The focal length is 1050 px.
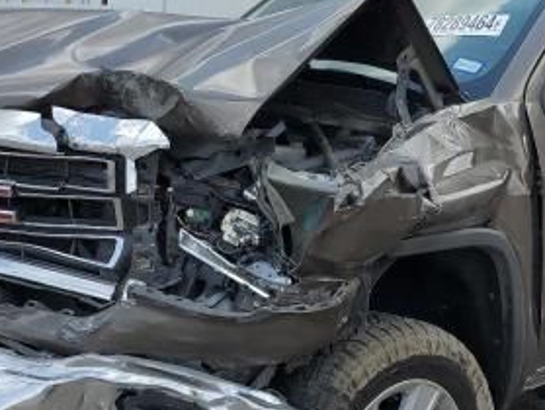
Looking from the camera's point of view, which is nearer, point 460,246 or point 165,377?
point 165,377

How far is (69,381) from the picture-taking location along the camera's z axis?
2526 millimetres

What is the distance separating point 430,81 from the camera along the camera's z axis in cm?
311

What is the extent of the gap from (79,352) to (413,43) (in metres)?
1.26

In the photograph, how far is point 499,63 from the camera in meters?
3.38

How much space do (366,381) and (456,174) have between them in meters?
0.64

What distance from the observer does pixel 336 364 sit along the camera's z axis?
2755 millimetres

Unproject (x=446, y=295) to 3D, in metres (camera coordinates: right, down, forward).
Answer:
(0.56, 0.29, 3.36)

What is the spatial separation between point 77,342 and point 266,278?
1.56 ft

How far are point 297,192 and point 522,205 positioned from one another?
96 centimetres

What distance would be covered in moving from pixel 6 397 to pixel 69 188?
0.53 m

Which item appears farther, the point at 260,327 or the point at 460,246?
the point at 460,246

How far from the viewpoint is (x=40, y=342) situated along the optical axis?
2.64 meters

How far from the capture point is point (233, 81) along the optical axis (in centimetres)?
271

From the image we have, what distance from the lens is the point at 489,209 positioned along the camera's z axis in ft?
10.1

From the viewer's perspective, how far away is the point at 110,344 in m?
2.55

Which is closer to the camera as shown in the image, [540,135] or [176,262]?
[176,262]

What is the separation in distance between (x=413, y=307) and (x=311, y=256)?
3.26ft

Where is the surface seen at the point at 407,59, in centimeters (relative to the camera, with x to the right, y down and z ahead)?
(39, -42, 304)

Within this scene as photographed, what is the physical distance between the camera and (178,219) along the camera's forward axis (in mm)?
2655

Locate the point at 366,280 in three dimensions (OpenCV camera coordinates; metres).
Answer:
(0.25, 0.20, 2.82)
